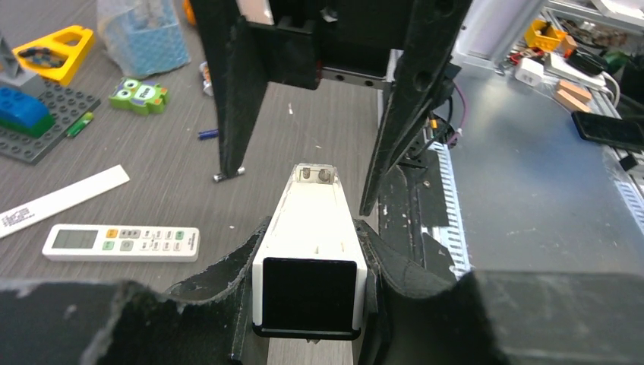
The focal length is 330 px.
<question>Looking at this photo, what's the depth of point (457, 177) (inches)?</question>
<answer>approximately 21.1 inches</answer>
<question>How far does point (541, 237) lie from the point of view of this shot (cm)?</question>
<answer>approximately 50.0 centimetres</answer>
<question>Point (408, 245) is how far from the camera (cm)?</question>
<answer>approximately 44.4 centimetres</answer>
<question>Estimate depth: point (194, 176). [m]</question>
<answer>approximately 0.437 metres</answer>
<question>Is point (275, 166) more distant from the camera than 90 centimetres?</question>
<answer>nope</answer>
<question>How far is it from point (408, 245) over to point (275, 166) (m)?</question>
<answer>approximately 0.217 metres</answer>
